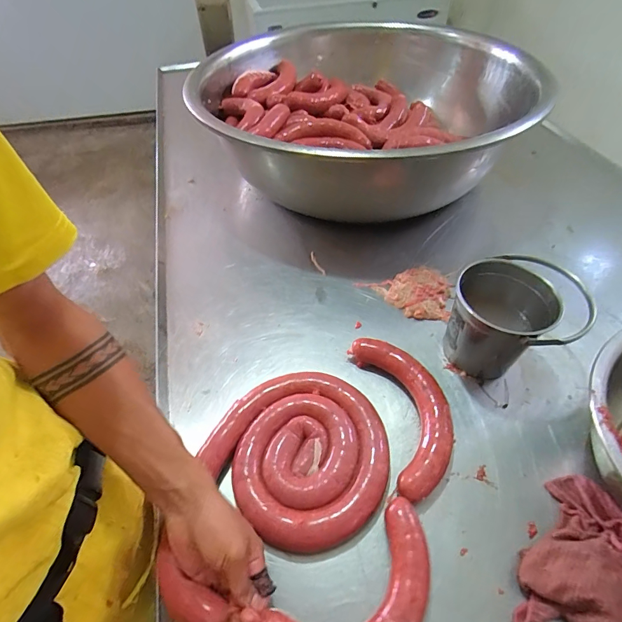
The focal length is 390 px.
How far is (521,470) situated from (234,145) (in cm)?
74.6

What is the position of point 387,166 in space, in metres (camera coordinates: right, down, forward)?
(0.132, -0.248, 0.670)

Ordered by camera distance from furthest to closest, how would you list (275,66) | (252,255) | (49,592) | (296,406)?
(275,66), (252,255), (296,406), (49,592)

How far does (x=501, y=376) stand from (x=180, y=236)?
2.184ft

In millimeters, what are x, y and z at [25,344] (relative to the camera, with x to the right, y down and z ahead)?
(-264, 31, 359)

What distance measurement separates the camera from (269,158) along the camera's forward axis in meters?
0.750

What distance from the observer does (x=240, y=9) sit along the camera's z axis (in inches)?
84.29

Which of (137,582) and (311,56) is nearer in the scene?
(137,582)

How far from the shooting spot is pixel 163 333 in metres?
0.654

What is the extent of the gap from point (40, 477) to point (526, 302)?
1.996 ft

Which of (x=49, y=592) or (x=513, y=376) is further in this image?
(x=513, y=376)

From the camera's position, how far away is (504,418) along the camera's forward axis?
55.0 centimetres

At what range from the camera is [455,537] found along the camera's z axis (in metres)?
0.459

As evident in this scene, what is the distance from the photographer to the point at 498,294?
23.37 inches

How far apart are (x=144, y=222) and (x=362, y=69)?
5.172 feet

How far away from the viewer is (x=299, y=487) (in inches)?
18.53

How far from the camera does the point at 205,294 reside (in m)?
0.726

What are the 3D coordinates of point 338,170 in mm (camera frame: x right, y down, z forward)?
(52, -263, 729)

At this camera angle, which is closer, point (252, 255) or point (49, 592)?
point (49, 592)

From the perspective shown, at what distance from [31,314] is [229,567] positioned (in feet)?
0.964

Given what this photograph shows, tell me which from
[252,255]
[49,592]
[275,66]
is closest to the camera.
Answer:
[49,592]

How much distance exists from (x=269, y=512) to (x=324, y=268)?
449mm

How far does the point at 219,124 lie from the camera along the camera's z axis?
2.230ft
